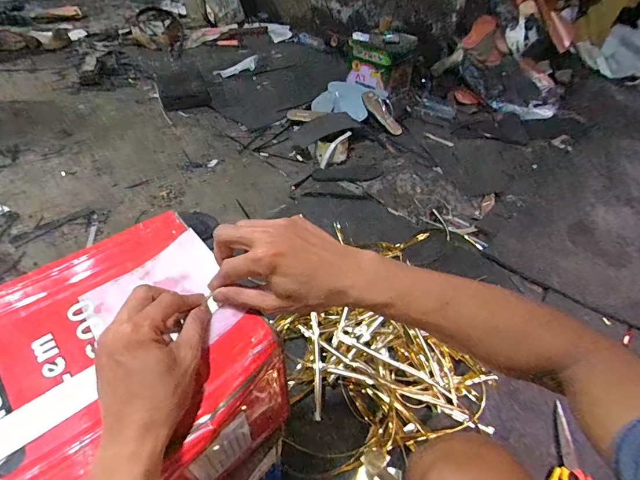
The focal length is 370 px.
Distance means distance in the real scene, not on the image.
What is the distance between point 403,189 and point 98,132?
119.4 cm

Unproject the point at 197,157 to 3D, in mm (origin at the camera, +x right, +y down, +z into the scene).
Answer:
(-457, -306, 1370)

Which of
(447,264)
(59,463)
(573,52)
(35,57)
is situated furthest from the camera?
(35,57)

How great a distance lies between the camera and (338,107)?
1533mm

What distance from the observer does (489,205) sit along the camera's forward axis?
3.864 ft

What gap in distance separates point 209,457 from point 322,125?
4.142 ft

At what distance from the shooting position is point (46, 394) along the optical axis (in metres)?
0.324

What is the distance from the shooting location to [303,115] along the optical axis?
1470 millimetres

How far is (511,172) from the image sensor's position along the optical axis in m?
1.320

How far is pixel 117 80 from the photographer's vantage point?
170.7 centimetres

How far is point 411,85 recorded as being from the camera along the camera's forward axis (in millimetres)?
1623

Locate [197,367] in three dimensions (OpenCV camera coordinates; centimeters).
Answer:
(-10.6, 11.0, 31.9)

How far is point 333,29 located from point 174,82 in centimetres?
95.7

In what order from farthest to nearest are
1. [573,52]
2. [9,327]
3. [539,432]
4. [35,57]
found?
[35,57]
[573,52]
[539,432]
[9,327]

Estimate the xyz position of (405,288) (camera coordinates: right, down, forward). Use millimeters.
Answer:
(79, 44, 339)

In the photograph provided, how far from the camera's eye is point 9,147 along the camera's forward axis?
4.399 feet

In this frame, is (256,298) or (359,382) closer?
(256,298)

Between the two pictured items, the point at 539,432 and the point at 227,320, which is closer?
the point at 227,320

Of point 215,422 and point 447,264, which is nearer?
point 215,422

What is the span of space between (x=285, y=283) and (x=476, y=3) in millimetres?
1663

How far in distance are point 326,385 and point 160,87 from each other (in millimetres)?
1561

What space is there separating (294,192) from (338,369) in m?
0.638

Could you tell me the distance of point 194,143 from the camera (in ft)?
4.683
